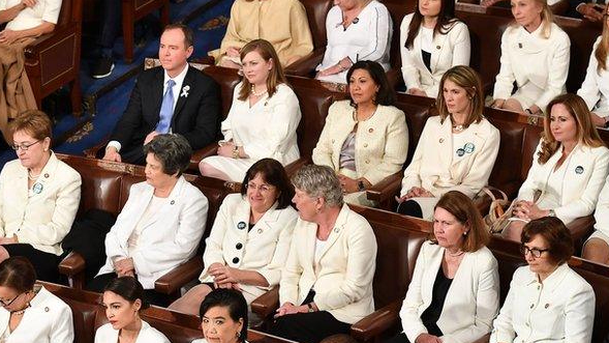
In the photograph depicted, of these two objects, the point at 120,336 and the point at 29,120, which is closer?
the point at 120,336

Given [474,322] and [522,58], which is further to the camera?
[522,58]

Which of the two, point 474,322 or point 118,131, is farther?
point 118,131

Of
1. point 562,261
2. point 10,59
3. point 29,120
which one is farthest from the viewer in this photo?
point 10,59

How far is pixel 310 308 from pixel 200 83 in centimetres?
253

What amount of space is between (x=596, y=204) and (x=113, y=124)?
4206mm

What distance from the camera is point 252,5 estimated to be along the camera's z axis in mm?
13695

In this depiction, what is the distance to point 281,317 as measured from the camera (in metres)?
10.1

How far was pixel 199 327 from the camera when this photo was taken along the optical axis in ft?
31.3

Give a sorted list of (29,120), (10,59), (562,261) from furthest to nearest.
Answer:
(10,59)
(29,120)
(562,261)

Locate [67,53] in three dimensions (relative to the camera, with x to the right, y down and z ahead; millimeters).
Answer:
(-1252, -623, 14457)

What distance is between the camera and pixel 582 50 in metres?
12.7

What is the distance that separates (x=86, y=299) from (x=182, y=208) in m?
1.13

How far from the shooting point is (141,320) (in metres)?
9.57

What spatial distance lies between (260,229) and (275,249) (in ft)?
0.34

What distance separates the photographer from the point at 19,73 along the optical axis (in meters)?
13.8

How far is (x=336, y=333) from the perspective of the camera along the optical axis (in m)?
10.1

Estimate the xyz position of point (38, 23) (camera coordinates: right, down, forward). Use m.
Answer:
(-1.39, -0.77, 14.32)

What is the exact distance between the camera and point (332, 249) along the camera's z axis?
404 inches

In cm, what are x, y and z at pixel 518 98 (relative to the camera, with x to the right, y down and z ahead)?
(99, -33, 1264)

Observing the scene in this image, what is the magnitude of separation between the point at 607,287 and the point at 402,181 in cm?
230

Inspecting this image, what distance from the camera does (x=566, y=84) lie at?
12876 millimetres

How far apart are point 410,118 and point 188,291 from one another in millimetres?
1810
